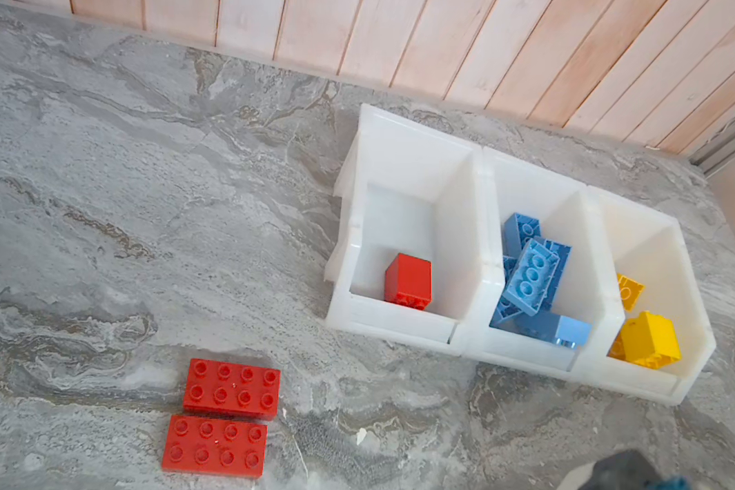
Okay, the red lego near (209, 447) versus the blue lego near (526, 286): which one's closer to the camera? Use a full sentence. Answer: Depth-wise, of the red lego near (209, 447) and the blue lego near (526, 286), the nearer is the red lego.
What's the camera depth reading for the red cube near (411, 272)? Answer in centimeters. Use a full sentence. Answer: As far as I can tell, the red cube near (411, 272) is 40.3 cm from the camera.
